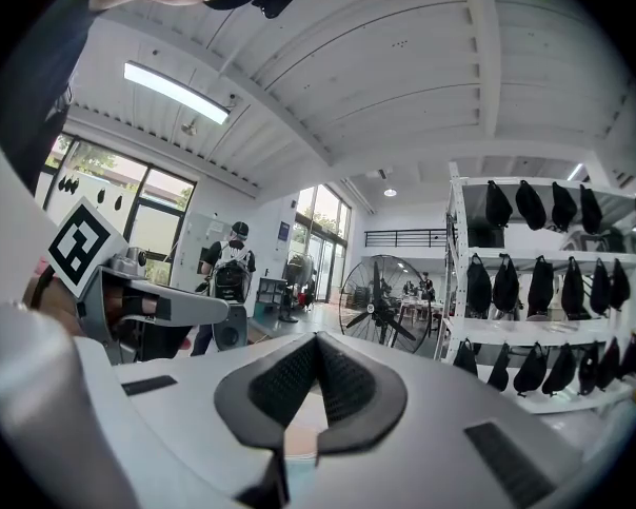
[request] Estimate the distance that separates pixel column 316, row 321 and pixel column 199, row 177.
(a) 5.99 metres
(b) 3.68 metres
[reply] b
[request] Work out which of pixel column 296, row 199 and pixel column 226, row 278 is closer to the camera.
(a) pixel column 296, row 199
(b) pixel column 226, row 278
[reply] b
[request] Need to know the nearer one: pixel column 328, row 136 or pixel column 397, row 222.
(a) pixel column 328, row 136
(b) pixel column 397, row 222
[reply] a
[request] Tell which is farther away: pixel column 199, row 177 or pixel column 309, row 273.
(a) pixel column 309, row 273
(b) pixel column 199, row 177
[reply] a
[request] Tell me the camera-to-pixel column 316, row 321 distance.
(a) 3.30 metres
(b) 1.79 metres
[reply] a
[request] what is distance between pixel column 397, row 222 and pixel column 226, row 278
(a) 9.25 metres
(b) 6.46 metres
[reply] b
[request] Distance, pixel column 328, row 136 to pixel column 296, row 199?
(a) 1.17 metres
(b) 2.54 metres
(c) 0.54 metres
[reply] b
